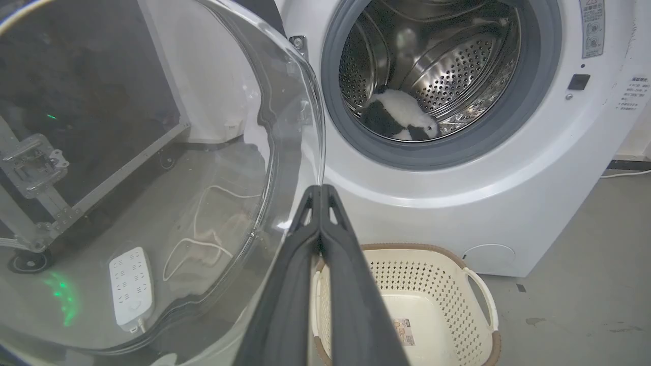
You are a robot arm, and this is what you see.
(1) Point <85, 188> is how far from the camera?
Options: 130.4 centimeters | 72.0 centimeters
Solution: 72.0 centimeters
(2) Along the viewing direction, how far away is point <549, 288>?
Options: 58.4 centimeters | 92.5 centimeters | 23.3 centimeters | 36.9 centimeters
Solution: 58.4 centimeters
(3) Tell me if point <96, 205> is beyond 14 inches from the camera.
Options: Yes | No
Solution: Yes
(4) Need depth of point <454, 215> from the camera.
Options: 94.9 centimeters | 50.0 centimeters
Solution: 50.0 centimeters
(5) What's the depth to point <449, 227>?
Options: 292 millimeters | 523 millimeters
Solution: 523 millimeters
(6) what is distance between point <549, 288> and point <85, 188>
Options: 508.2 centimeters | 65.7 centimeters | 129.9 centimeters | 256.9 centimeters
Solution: 129.9 centimeters
